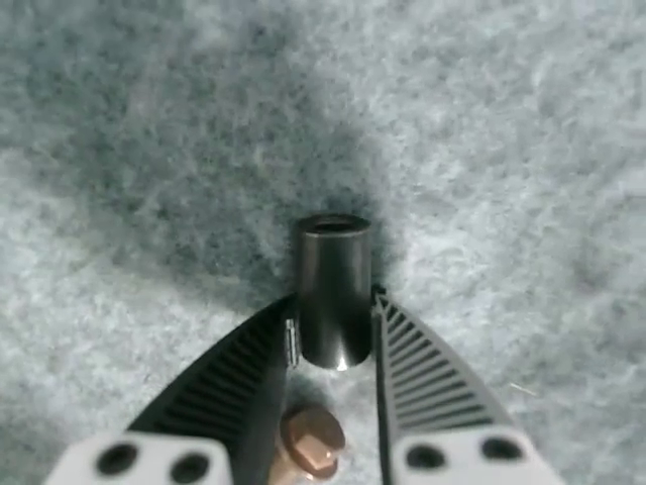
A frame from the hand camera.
What's the distance from my viewpoint to the point at (x=206, y=376)? Use cm. 9.4 centimetres
Find the depth of the point at (x=453, y=68). Use cm. 10.4 centimetres
Please verify whether the lens is less than 20 centimetres from the copper bolt at pixel (x=310, y=445). (yes/no) yes
how far apart the copper bolt at pixel (x=310, y=445) and the black sleeve at pixel (x=333, y=274)
Use cm. 4.9 centimetres
how far apart the point at (x=24, y=327) and the point at (x=25, y=356)
Use cm. 0.8 centimetres
Give me the direct distance from the point at (x=453, y=68) to the point at (x=32, y=170). Use cm. 10.1 centimetres
